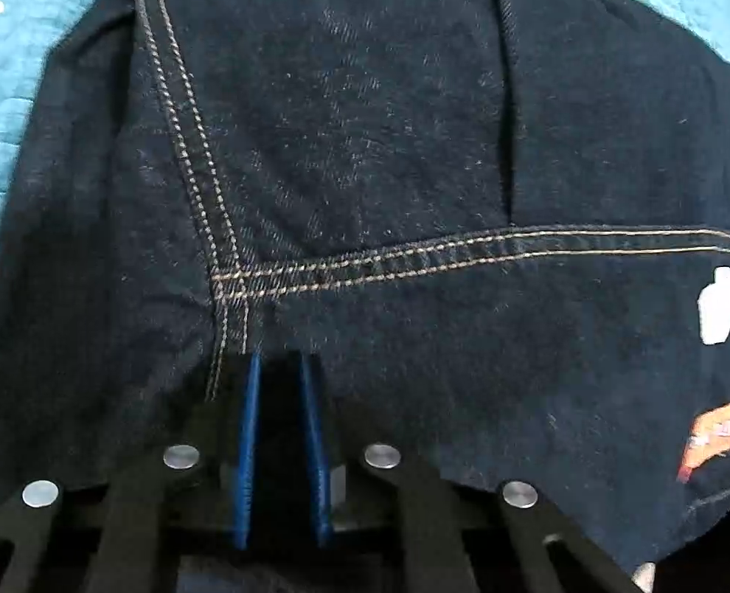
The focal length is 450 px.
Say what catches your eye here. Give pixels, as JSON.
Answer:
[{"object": "white tag", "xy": [725, 299]}, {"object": "orange label", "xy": [711, 432]}]

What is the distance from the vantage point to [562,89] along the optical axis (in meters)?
0.15

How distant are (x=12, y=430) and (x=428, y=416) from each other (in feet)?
0.44

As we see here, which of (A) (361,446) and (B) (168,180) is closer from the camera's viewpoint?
(A) (361,446)

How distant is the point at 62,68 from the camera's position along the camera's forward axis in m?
0.13

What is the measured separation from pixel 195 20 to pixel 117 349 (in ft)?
0.37

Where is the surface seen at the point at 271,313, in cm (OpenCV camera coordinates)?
(-2.6, 0.5, 12.7)

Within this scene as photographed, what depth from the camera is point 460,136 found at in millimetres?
143

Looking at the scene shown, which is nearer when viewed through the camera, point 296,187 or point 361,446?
point 361,446

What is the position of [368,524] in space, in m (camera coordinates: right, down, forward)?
(0.002, 0.038, 0.070)

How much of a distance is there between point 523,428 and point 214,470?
10.1 cm

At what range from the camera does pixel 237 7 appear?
0.13 m

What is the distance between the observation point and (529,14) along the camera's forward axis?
6.06 inches

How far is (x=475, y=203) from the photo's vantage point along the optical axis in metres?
0.14

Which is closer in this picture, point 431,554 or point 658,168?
point 431,554

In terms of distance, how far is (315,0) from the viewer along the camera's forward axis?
134 mm

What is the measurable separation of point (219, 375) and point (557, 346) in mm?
108

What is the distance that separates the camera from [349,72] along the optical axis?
0.442ft
